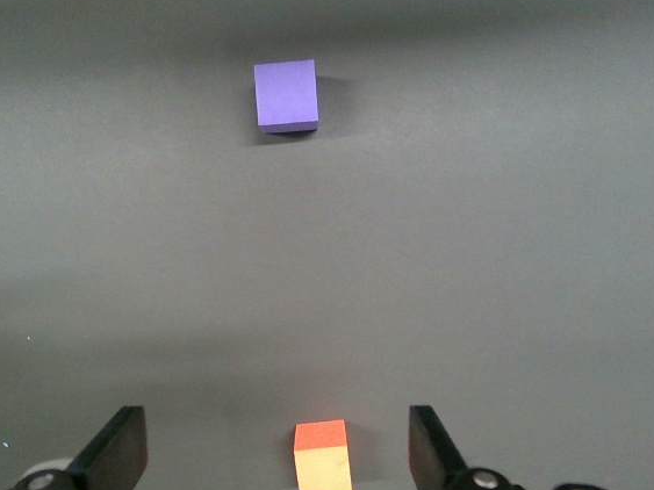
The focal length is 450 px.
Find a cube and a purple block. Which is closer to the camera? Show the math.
Cube: at (322, 455), depth ≈ 50.6 cm
Purple block: at (286, 84), depth ≈ 44.5 cm
Comparison: 44.5 < 50.6
Closer: purple block
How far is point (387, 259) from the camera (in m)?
0.528
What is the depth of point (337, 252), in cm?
52.9
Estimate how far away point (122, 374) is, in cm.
56.3
